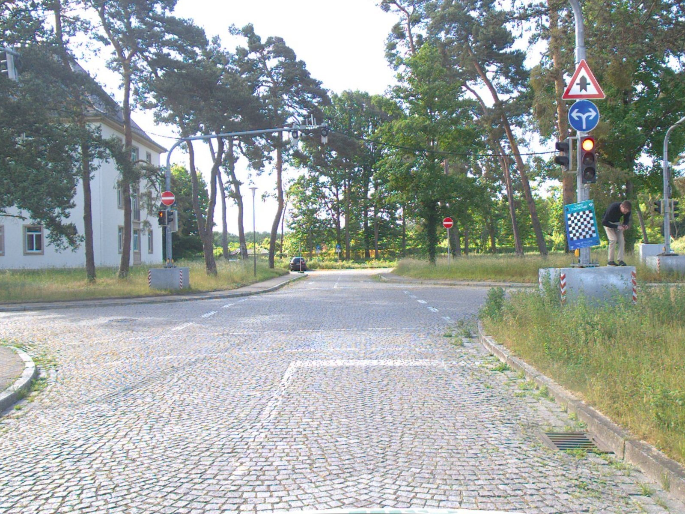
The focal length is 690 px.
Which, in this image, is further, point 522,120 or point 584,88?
point 522,120

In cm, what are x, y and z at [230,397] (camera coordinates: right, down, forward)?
(-121, 145, 755)

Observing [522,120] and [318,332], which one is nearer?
[318,332]

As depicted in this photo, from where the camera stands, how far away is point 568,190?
120 feet

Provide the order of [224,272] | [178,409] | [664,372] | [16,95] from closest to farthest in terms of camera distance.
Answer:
[664,372]
[178,409]
[16,95]
[224,272]

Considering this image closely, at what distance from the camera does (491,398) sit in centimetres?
734

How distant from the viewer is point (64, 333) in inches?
632

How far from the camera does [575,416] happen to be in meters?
6.68

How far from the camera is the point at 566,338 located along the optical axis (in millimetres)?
8912

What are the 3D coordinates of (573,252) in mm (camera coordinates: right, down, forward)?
(12426, -244, 36865)

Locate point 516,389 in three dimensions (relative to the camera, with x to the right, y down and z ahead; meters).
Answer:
(2.04, 1.48, 8.03)

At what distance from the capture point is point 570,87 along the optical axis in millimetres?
13193

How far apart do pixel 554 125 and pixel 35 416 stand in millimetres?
31005

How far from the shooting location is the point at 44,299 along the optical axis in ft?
86.0

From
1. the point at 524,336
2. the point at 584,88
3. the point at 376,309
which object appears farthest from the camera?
the point at 376,309

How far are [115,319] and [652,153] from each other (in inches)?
1497

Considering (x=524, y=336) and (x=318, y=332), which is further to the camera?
(x=318, y=332)

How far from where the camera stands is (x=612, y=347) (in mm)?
8174

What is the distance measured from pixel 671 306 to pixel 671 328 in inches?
40.8

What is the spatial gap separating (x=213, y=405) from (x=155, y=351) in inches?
210

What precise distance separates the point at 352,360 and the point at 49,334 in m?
8.98

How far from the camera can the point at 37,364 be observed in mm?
11597

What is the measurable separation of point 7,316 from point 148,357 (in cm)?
1143
